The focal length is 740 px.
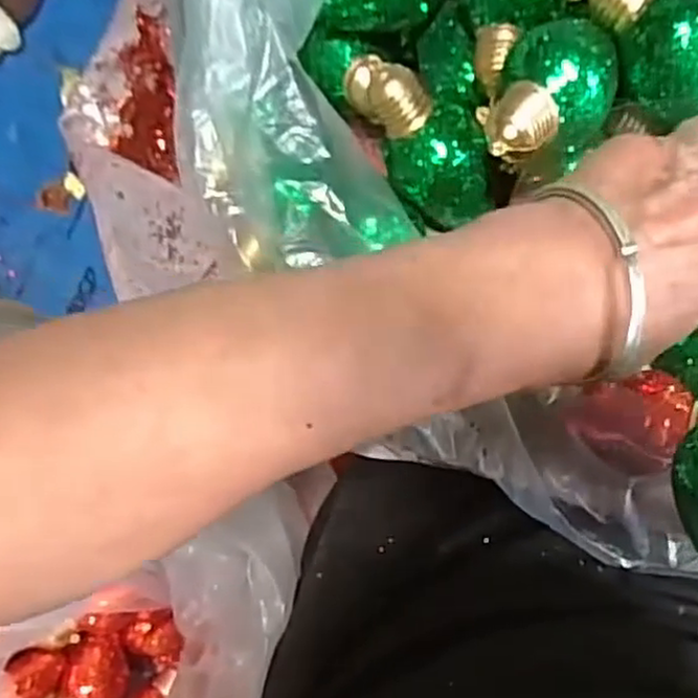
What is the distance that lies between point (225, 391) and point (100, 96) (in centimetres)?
38.9

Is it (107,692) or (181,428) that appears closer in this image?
(181,428)

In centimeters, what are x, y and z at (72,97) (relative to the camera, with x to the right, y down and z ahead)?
(-16.5, -14.9, 52.9)

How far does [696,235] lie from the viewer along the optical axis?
8.85 inches

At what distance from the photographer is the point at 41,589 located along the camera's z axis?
187 millimetres

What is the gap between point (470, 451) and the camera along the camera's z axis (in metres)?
0.39

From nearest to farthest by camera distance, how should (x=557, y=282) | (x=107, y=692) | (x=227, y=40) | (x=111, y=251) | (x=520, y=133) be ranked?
(x=557, y=282) → (x=520, y=133) → (x=227, y=40) → (x=111, y=251) → (x=107, y=692)

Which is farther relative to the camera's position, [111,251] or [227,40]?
[111,251]

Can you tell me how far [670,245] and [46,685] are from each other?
0.64 m

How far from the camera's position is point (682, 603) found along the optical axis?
1.013 ft

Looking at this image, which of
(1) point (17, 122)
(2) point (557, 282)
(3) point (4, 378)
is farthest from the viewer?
(1) point (17, 122)

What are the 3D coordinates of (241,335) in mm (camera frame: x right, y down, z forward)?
(-26, -2, 199)

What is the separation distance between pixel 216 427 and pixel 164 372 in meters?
0.02

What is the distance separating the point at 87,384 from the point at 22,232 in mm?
375

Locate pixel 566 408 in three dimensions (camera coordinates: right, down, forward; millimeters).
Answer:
(108, 30, 353)

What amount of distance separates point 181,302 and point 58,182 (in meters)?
0.37

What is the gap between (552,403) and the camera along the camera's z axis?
0.35m

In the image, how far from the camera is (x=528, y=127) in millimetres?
332

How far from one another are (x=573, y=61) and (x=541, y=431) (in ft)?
0.58

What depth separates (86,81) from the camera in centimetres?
53.4

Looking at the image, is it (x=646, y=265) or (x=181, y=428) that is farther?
(x=646, y=265)

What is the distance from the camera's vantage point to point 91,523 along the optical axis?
0.617ft

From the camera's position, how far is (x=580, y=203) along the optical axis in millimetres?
221
